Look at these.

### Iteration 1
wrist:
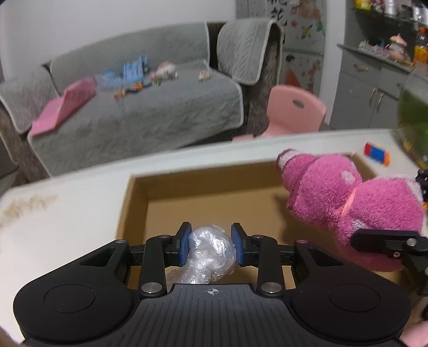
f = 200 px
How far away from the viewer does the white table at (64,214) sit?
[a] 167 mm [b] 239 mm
[b] 239 mm
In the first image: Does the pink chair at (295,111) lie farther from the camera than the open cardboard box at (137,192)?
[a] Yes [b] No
[a] Yes

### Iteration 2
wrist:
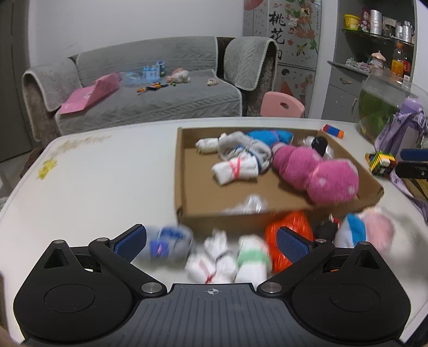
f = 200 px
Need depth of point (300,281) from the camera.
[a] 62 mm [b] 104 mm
[a] 62 mm

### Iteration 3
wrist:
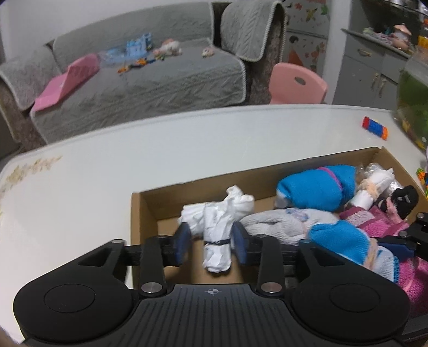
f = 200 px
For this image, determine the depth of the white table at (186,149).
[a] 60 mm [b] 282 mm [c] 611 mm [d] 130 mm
[b] 282 mm
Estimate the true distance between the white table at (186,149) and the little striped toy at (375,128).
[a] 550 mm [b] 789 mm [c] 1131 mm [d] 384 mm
[d] 384 mm
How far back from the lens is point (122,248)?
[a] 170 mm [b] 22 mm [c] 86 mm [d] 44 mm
[c] 86 mm
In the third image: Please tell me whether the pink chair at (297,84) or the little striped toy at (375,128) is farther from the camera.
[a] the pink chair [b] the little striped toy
[a] the pink chair
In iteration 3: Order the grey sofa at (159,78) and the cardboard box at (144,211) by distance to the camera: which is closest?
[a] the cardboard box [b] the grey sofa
[a] the cardboard box
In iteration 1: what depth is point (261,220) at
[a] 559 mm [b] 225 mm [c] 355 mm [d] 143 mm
[b] 225 mm
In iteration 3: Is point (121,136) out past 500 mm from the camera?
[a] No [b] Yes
[a] No
